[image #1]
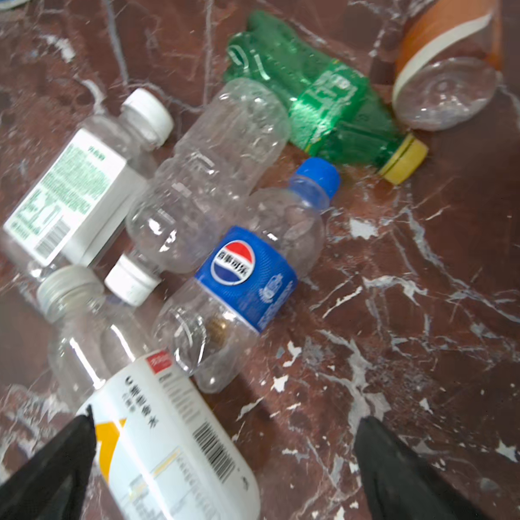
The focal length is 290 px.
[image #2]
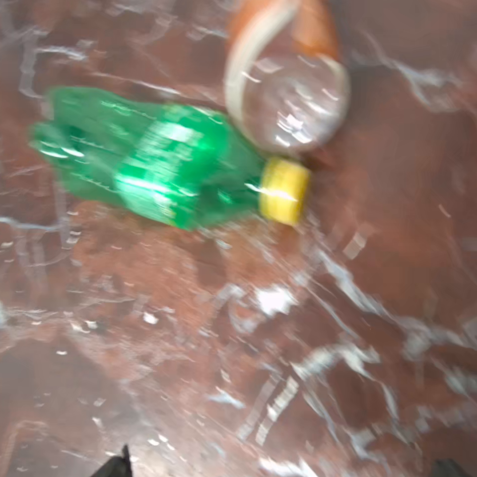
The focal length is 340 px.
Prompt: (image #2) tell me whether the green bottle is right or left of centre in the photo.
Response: left

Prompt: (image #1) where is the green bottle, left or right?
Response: right

